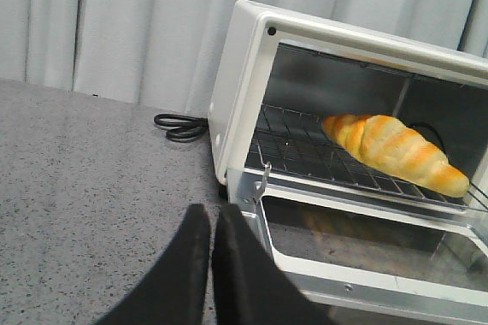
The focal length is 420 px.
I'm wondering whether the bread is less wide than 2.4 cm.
No
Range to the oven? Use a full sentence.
The oven is at a depth of 40.3 cm.
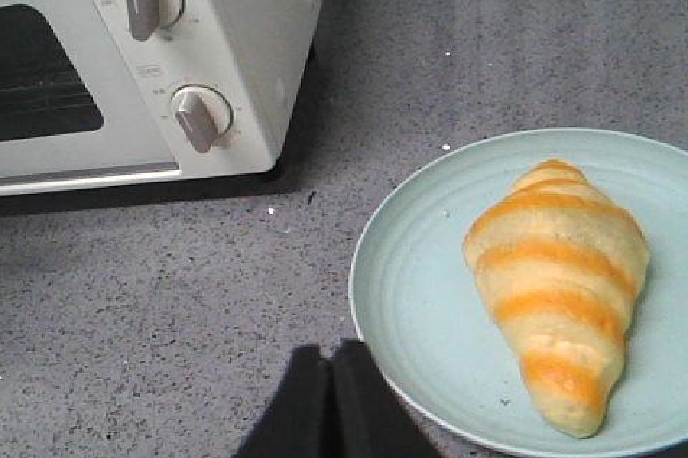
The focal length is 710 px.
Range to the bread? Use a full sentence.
The bread is at a depth of 30.8 cm.
